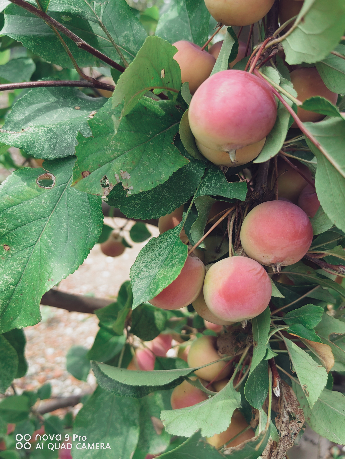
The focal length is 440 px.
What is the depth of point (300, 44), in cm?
17.6
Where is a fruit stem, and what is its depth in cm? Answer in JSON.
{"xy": [294, 301], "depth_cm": 25.4}
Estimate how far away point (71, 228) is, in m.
0.23
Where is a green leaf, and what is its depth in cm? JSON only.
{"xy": [129, 148], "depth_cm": 20.3}
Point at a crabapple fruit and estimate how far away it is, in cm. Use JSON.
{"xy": [231, 110], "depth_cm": 17.9}
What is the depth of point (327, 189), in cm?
18.4
